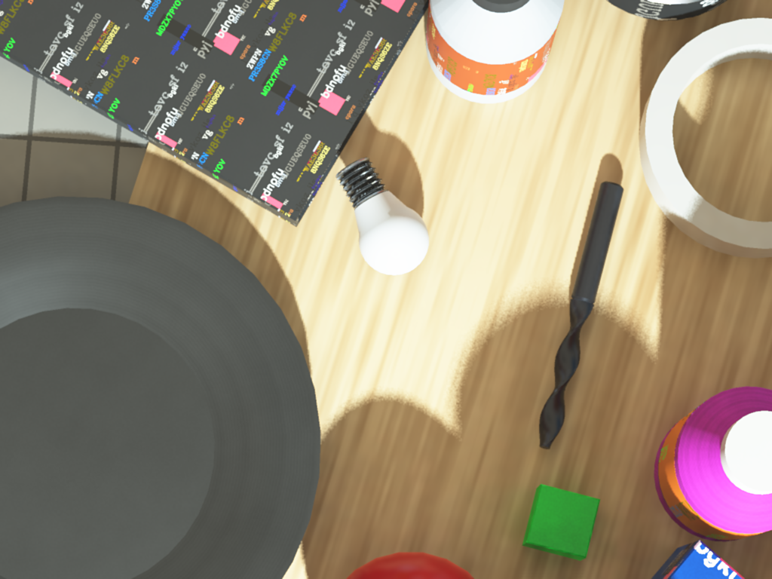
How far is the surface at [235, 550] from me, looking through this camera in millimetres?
989mm

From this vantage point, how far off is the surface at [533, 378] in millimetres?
1014mm

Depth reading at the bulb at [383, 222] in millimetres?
995mm

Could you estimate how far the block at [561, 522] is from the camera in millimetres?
977mm

